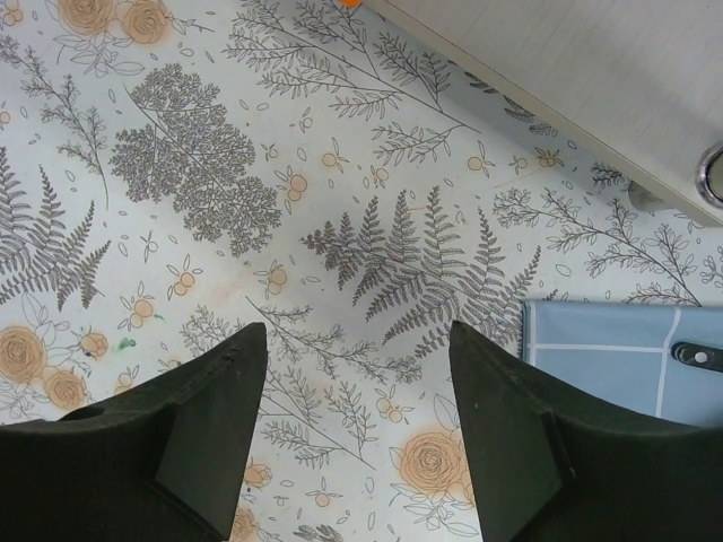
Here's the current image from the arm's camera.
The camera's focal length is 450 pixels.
Guess how far the surface at (463, 245) is from the lens. Use a full sentence.
Measured from the camera, the surface at (463, 245) is 270 mm away.

Camera distance of the surface at (501, 411)? Use a full sentence.
The distance from the camera to the surface at (501, 411) is 95 mm.

Guess how far the surface at (667, 31) is from the lens. Use a full sentence.
The surface at (667, 31) is at a depth of 192 mm.

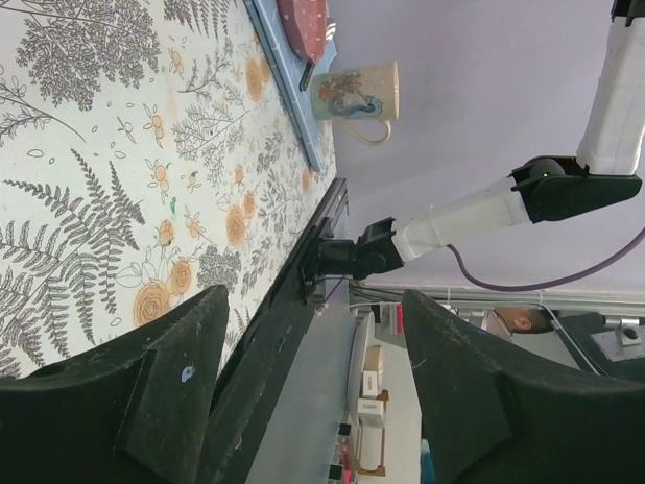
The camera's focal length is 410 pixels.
Guess how far the surface at (475, 178) is from the lens. Use a full sentence.
Measured from the camera, the surface at (475, 178) is 882 mm away.

Camera distance of the surface at (171, 98)? Use a full sentence.
The distance from the camera to the surface at (171, 98) is 310 mm.

Guess how far the surface at (549, 64) is from the lens. Use a full sentence.
The surface at (549, 64) is at a depth of 755 mm.

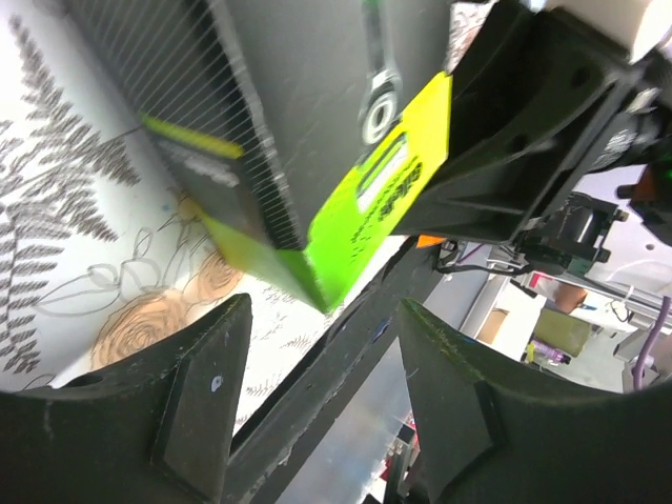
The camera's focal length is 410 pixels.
Guess how far the surface at (275, 285) is from the lens. Use a full sentence.
Measured from the camera, the surface at (275, 285) is 160 mm away.

Camera distance of the surface at (491, 420)? Use a full sentence.
The distance from the camera to the surface at (491, 420) is 66 mm.

Guess how far the surface at (268, 475) is from the lens. Use a full sentence.
The surface at (268, 475) is at a depth of 307 mm.

